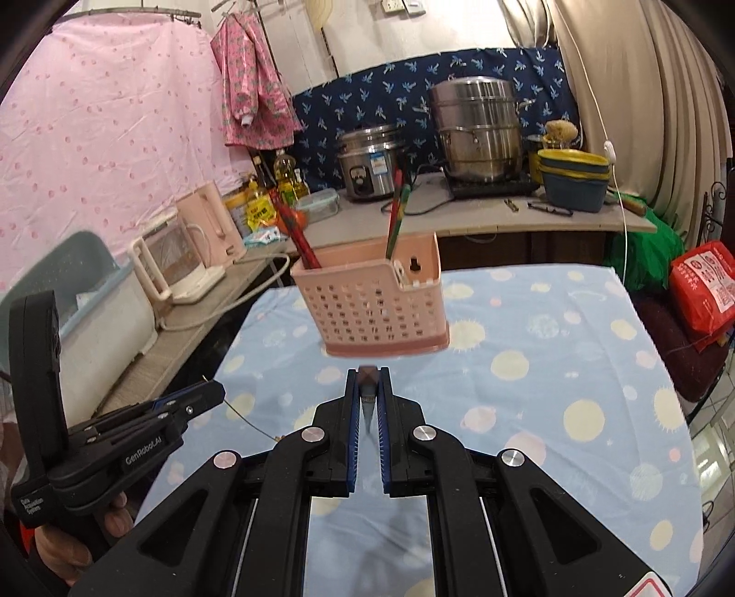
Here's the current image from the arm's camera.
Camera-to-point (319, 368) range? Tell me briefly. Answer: The camera sees point (319, 368) at a depth of 414 millimetres.
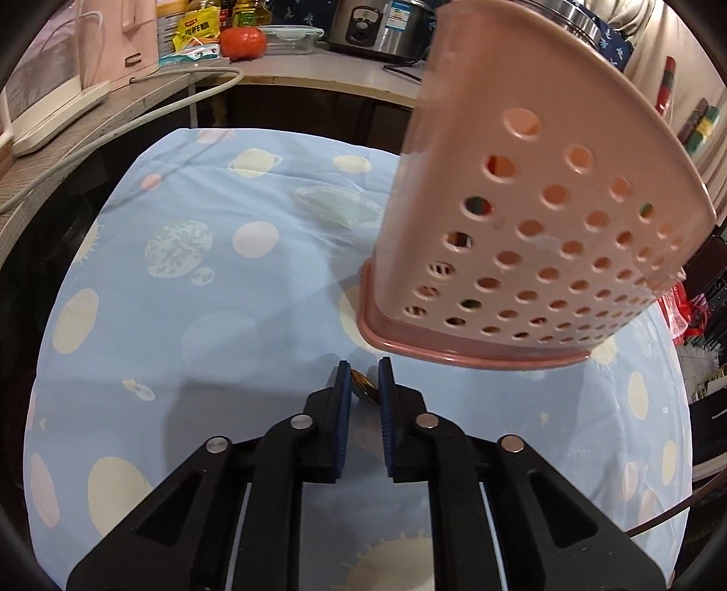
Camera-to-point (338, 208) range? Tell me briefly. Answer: The camera sees point (338, 208) at a depth of 195 millimetres.
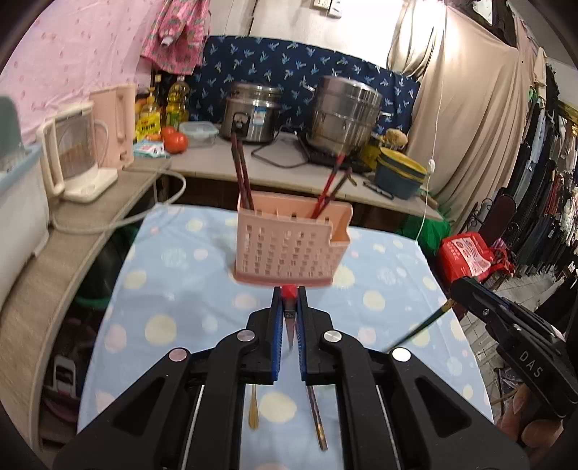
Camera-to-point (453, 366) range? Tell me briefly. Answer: The camera sees point (453, 366) at a depth of 292 millimetres.
